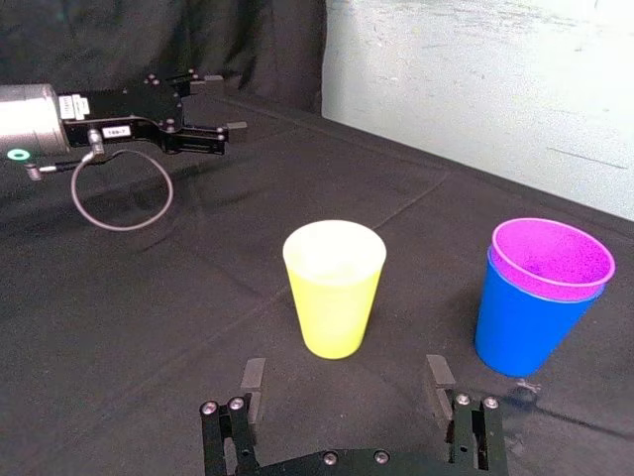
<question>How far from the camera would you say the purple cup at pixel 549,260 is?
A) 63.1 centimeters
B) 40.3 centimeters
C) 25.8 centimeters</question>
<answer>C</answer>
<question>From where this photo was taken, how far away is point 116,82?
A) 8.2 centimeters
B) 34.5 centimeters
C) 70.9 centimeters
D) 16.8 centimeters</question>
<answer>C</answer>
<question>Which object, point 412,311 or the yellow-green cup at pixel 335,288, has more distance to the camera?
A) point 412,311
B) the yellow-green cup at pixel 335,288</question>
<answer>A</answer>
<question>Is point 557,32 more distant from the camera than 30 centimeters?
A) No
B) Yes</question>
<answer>B</answer>
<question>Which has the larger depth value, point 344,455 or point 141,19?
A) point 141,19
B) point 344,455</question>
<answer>A</answer>
